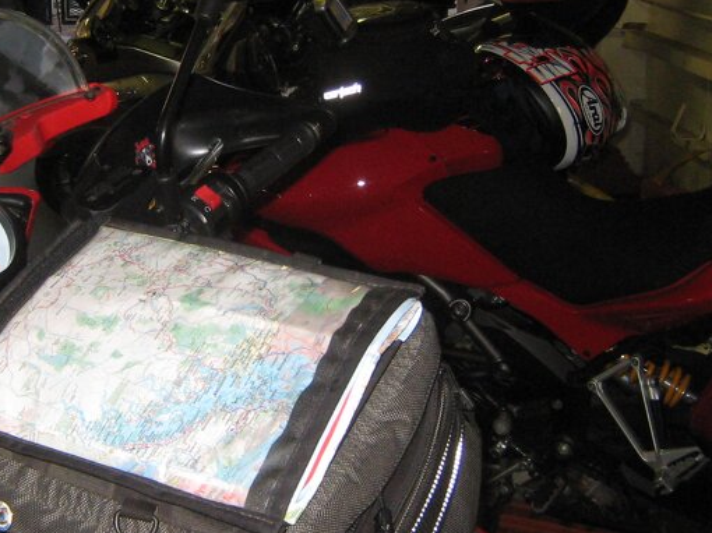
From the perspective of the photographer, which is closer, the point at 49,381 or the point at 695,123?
the point at 49,381

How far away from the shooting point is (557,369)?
2579mm

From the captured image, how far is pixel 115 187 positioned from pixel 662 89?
564 cm

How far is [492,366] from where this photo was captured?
259cm

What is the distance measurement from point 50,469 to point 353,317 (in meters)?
0.33

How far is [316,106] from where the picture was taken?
185cm

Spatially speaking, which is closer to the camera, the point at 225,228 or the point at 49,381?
the point at 49,381

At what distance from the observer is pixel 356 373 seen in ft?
3.55

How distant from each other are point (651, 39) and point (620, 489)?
474 cm

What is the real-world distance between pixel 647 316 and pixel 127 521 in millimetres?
1664

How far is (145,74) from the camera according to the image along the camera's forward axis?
15.3 ft

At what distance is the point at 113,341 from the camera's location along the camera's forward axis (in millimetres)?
1161

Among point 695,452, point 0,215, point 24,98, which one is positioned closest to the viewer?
point 0,215

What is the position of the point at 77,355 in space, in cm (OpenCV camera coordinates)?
(-28, 9, 115)

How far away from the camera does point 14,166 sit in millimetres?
1532

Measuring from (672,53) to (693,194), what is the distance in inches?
153

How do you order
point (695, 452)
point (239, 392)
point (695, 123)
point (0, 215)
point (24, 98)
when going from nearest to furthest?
point (239, 392), point (0, 215), point (24, 98), point (695, 452), point (695, 123)

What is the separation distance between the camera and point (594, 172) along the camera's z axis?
5752 mm

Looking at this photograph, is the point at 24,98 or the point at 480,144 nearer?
the point at 24,98

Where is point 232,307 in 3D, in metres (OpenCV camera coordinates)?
(-0.13, 0.04, 1.17)

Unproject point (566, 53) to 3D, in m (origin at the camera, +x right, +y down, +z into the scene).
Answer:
(0.57, -0.58, 3.19)

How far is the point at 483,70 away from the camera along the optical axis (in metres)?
3.06

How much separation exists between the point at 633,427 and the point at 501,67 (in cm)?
107
